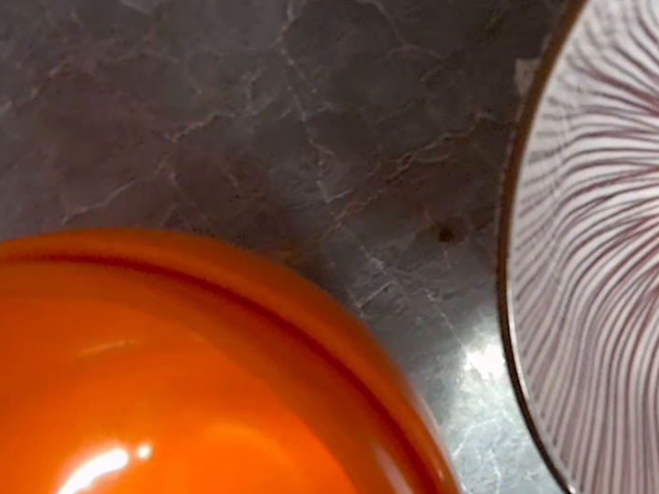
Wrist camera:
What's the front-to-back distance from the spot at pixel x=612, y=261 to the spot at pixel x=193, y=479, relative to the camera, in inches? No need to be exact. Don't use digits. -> One inch.
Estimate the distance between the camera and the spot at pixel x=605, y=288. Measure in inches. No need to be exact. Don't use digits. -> Four inches.
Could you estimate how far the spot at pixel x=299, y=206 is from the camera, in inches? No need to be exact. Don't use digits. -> Six inches.
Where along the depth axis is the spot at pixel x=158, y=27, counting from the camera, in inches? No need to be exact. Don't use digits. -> Five inches.
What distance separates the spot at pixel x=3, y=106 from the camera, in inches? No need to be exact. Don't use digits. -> Six inches.
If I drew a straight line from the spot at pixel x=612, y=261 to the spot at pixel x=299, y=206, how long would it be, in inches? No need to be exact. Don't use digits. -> Three inches.
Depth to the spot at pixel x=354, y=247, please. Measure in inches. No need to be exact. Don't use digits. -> Six inches.
